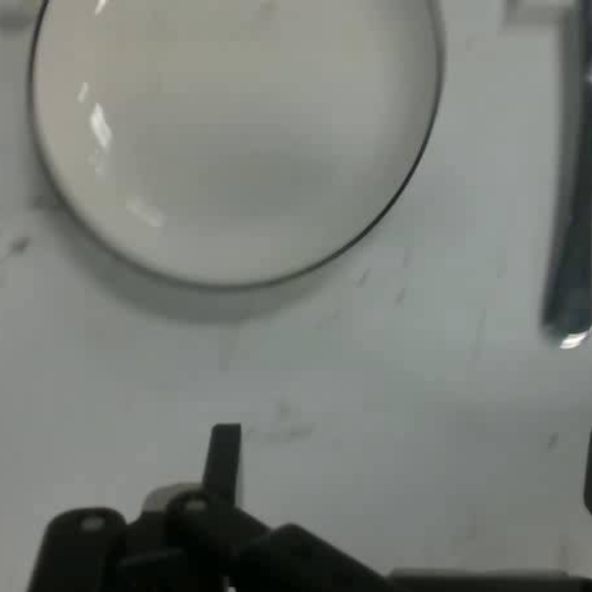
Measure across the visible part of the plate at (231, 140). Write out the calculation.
Physical span ≈ 17.1 cm
Opposite edges: (37, 142), (425, 142)
Span in the image = 425 - 37 = 388 px
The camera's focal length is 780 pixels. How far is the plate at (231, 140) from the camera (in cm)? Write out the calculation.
Distance from the camera = focal length × physical span / span in the image = 780 × 17.1 / 388 = 34.4 cm
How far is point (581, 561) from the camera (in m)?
0.342
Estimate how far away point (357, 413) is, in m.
0.351
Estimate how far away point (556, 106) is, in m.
0.341
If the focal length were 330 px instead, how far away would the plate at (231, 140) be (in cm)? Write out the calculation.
Distance from the camera = focal length × physical span / span in the image = 330 × 17.1 / 388 = 14.5 cm
